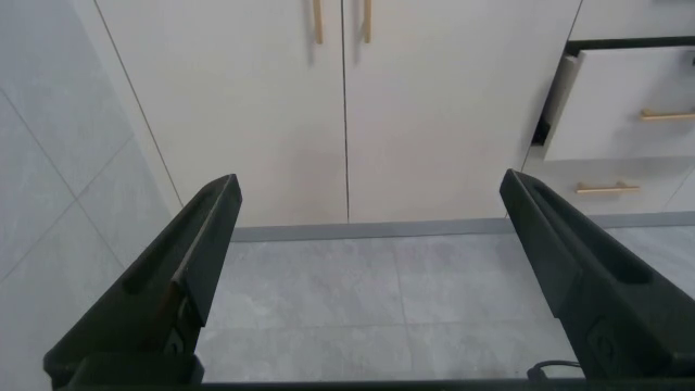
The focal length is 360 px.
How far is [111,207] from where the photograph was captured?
0.609 meters

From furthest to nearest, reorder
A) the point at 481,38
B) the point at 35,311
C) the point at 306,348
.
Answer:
the point at 306,348 > the point at 481,38 > the point at 35,311

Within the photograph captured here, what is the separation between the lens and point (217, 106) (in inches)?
25.59

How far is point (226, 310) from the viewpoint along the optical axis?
807 mm

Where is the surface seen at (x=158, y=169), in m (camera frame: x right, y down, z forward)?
(-0.394, -0.066, 0.736)

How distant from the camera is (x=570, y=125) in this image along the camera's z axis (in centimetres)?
68.8

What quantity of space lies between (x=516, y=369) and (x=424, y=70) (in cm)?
60.7

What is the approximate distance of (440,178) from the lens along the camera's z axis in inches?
30.47

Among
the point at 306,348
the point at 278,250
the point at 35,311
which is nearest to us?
the point at 35,311

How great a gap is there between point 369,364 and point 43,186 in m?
0.624

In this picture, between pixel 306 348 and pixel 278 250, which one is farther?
pixel 278 250

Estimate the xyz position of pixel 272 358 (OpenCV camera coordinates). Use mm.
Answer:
(-150, 324, 719)

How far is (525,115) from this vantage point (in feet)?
2.213

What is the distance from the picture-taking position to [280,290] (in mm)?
847

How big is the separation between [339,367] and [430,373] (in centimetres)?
18.3

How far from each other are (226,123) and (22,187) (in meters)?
0.324

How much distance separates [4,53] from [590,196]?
108.3 centimetres

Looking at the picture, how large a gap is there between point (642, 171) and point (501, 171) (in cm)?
32.8

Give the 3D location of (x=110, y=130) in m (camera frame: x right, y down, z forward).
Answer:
(-0.413, -0.124, 0.611)

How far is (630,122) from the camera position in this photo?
2.245 ft

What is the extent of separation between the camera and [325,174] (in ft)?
2.496

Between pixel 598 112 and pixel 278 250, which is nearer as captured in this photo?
pixel 598 112

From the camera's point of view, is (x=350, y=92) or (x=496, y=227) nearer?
(x=350, y=92)
